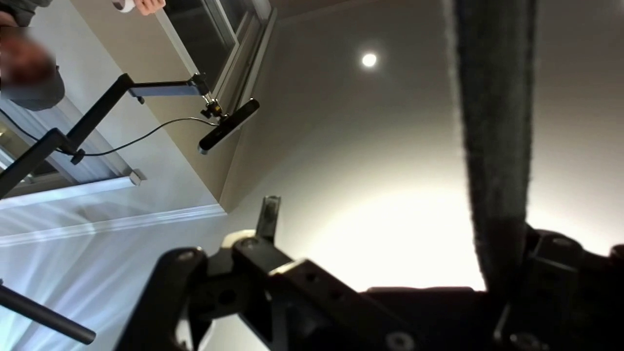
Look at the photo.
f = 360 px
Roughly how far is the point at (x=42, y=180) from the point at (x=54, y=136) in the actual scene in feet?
approximately 6.6 feet
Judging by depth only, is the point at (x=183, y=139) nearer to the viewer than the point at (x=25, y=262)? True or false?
true
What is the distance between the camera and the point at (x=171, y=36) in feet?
approximately 6.9 feet
